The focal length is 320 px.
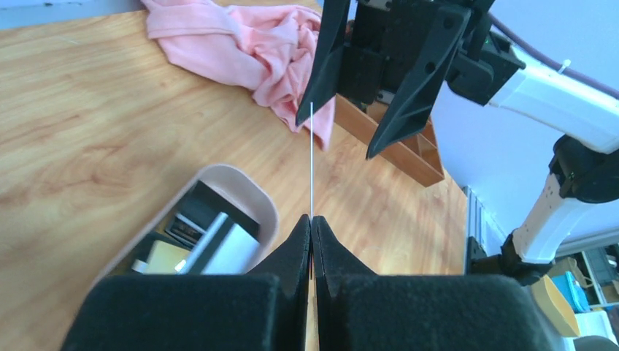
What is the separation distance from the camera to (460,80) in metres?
0.329

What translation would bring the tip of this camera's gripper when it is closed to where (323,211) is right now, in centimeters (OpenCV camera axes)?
(1.3, 3.0, 31.4)

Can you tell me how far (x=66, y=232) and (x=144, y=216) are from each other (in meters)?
0.060

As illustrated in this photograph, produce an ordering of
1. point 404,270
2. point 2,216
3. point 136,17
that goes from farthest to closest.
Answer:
point 404,270 > point 136,17 > point 2,216

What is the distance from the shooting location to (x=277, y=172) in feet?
1.421

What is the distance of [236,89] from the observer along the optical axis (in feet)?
1.474

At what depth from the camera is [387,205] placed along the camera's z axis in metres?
0.587

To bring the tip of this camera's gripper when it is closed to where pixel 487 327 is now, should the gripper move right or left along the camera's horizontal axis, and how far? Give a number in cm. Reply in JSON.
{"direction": "right", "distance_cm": 1.8}

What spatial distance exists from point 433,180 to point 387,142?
0.489 m

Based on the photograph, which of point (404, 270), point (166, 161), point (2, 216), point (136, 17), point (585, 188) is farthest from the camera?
point (404, 270)

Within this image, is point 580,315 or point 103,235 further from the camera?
point 580,315

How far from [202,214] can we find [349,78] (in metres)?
0.194

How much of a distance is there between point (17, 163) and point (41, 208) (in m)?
0.041

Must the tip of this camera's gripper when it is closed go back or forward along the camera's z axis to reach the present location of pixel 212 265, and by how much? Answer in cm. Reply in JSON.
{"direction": "forward", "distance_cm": 14.0}

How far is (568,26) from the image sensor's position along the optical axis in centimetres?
66.4

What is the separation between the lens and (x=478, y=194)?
0.950 meters

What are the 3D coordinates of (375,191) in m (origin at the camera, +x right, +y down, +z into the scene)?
(0.111, 0.024, 0.581)

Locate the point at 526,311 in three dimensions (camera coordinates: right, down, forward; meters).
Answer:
(0.022, 0.013, 0.032)

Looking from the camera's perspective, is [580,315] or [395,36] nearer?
[395,36]

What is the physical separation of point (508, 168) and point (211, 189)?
2.775 ft

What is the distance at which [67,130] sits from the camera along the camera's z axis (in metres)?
0.280

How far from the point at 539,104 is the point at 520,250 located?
1.134 ft

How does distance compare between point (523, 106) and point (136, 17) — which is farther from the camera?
point (136, 17)

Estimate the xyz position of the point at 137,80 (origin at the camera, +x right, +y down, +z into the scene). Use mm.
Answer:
(-198, -109, 349)

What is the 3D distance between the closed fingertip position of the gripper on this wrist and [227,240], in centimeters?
18.6

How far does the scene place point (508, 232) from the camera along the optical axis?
3.188 ft

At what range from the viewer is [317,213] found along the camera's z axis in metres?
0.453
